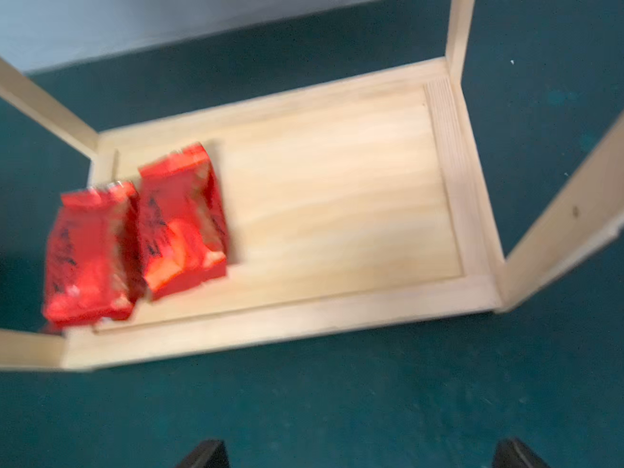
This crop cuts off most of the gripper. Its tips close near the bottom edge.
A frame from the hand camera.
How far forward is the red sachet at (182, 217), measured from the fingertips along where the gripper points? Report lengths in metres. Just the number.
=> 0.156
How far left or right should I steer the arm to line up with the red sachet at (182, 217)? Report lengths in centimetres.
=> left 12.1
